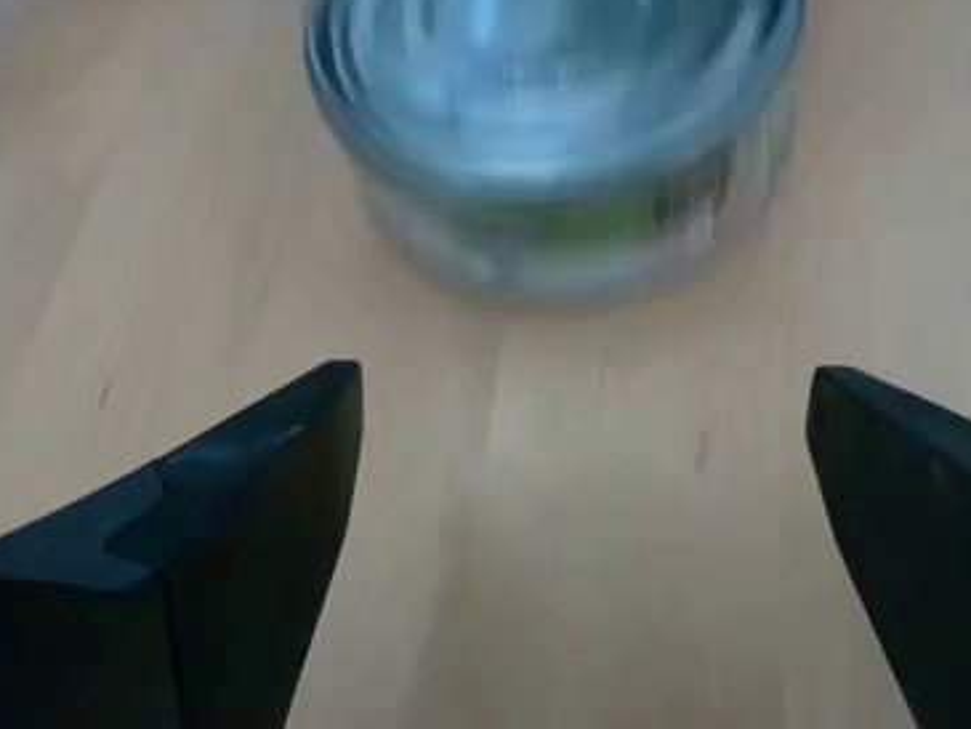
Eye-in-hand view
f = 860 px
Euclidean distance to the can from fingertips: 6.5 cm
